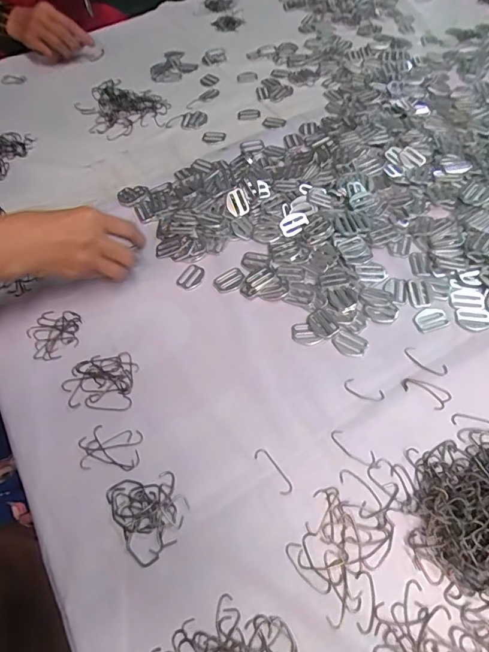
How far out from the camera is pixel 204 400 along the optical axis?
0.385m

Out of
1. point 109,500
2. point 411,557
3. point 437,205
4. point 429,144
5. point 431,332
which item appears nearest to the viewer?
point 411,557

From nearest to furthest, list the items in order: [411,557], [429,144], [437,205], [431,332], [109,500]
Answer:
[411,557] → [109,500] → [431,332] → [437,205] → [429,144]

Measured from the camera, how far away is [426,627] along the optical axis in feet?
0.946

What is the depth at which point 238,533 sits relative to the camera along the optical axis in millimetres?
328

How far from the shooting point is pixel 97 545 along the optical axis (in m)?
0.326

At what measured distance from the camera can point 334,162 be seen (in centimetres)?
52.2

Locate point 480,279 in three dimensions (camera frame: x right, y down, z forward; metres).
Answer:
(0.239, -0.047, 0.430)

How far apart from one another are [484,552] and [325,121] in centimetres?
52.5

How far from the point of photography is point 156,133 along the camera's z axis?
601 mm

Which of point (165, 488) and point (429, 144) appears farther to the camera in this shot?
point (429, 144)

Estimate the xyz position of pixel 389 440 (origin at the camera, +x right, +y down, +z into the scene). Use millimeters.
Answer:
(121, 96, 355)

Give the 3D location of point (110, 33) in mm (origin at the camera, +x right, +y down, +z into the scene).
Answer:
(-248, -542, 788)

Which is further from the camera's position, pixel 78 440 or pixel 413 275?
pixel 413 275

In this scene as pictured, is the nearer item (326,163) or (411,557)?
(411,557)

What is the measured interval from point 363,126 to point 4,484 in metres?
0.763

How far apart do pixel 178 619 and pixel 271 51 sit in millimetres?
767

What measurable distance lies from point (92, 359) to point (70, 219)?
5.19 inches

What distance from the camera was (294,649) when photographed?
28.6 centimetres

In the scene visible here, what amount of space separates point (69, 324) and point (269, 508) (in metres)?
0.266

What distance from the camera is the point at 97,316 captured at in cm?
44.4

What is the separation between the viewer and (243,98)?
628 millimetres
